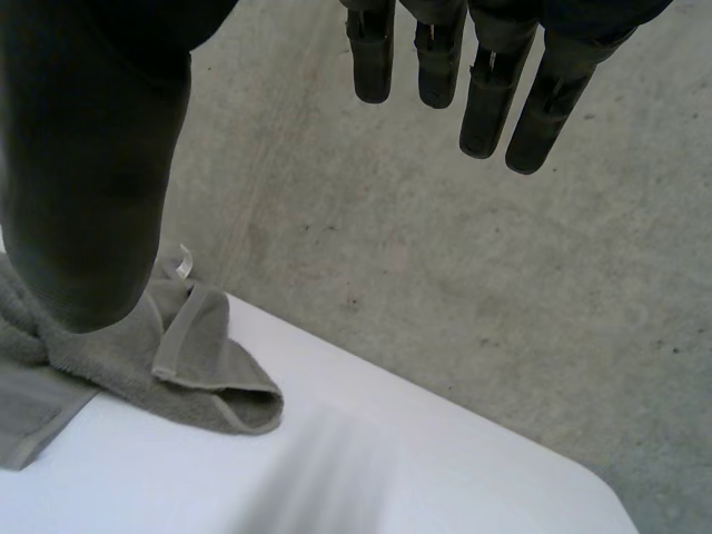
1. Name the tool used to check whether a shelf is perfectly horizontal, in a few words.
A spirit level
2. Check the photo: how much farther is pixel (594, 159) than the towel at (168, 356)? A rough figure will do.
Along the viewing axis, pixel (594, 159) lies beyond the towel at (168, 356) by 18 cm.
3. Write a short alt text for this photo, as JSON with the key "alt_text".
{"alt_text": "Dark robotic fingers above a white surface with a crumpled grey cloth, next to a bare grey floor"}
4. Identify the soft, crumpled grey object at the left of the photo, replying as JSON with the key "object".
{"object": "towel"}
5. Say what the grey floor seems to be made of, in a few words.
Concrete
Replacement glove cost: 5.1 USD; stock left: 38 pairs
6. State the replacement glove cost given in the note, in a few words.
5.1 USD
